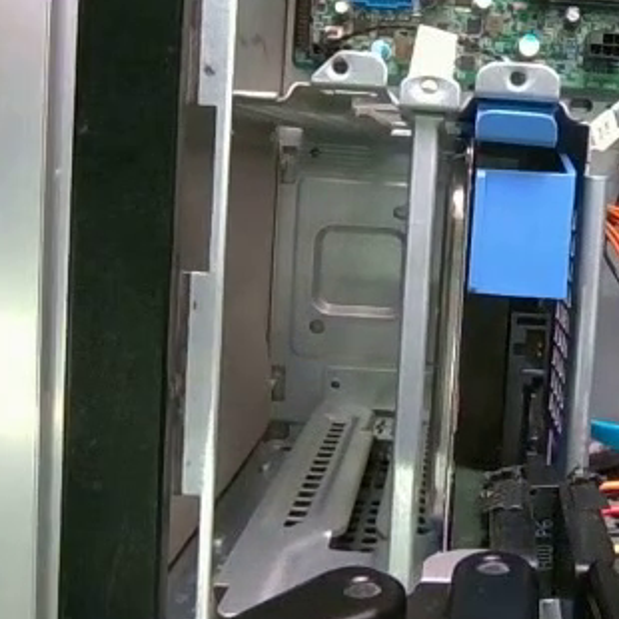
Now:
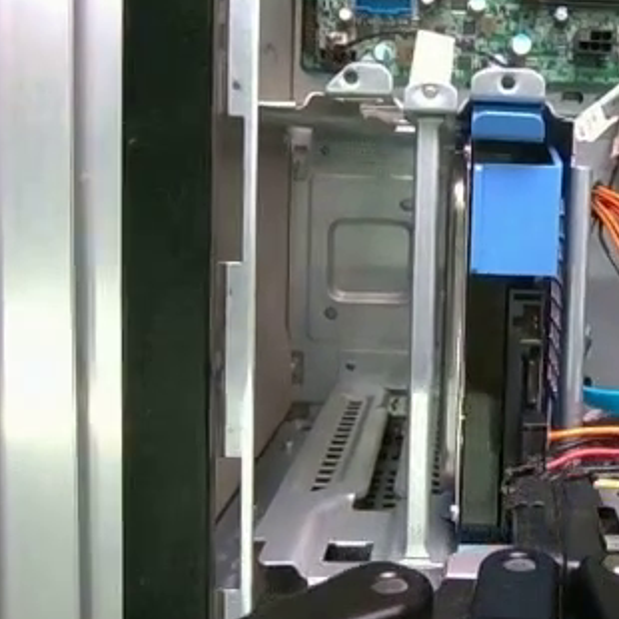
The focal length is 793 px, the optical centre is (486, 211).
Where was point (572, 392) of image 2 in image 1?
[578, 428]
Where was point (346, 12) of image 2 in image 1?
[342, 6]
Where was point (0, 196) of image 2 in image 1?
out of view
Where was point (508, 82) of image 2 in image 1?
[518, 79]
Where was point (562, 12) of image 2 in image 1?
[573, 13]
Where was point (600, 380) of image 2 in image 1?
[600, 406]
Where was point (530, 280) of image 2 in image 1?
[534, 302]
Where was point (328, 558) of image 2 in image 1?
hidden
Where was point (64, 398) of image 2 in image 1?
[27, 407]
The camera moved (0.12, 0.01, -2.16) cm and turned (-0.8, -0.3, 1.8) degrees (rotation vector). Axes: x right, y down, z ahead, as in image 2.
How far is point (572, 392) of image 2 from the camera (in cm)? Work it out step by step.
Same point in image 1: (578, 428)
Lens distortion: small
Corrected for the turn = (578, 428) rotated by (0.8, 0.3, -1.8) degrees = (588, 413)
Shift in y = 413 − 392 = 21 px
Pixels from centre = 413 − 211 = 202 px
Depth = (focal length × move down − pixels from centre × move ahead) ÷ shift = (793 × 0.01 − 202 × (-2.16)) ÷ 21 = (7.93 − (-436.32)) ÷ 21 = 444.25 ÷ 21 = 21.2 cm
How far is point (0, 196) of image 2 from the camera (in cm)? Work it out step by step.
Same point in image 1: out of view, so can't triangulate
Depth ≈ 34.2 cm
